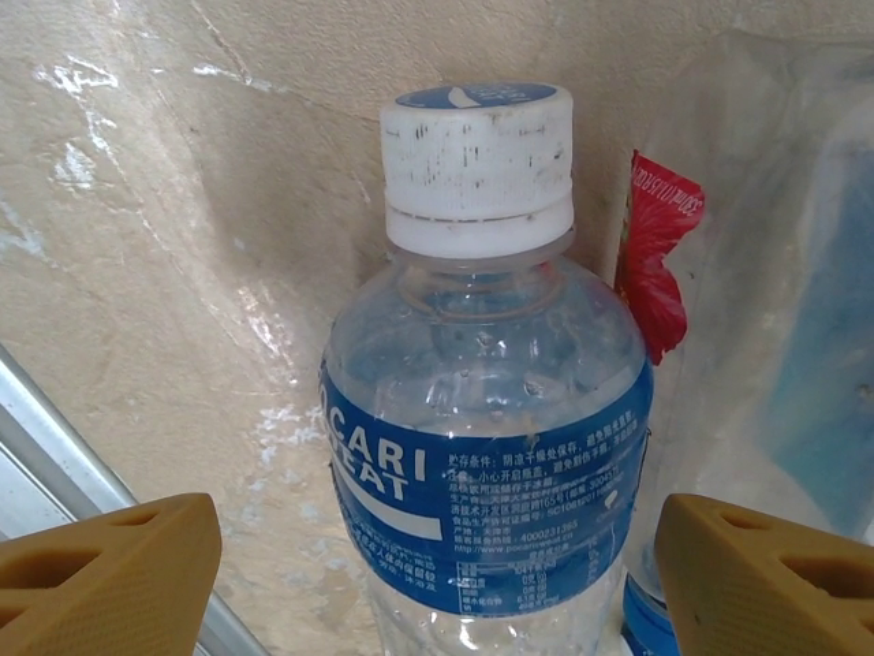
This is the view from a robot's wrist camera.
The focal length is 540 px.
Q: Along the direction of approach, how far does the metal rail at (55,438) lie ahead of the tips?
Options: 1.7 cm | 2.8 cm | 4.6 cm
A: 4.6 cm
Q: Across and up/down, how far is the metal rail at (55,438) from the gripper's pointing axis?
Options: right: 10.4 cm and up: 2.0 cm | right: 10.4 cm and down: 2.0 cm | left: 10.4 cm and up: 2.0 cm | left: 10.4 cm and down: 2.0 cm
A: left: 10.4 cm and down: 2.0 cm
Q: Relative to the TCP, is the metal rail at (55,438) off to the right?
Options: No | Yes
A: No
